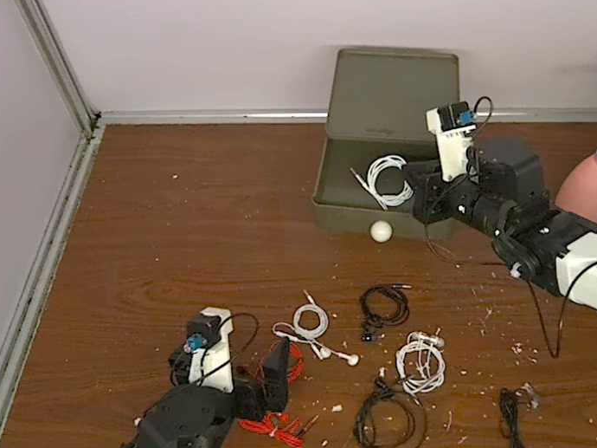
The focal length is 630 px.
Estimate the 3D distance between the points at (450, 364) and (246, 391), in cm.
33.0
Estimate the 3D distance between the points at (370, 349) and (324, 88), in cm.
40.6
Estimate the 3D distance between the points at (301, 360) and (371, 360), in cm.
10.3
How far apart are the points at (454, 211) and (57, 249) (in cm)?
70.9
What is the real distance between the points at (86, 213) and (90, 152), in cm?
16.1
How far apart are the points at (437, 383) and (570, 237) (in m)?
0.357
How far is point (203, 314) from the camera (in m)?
0.709
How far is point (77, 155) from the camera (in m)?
1.257
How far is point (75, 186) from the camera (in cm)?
117.7
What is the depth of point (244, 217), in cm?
109.0
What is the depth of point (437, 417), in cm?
86.8
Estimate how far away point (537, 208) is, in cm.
67.8
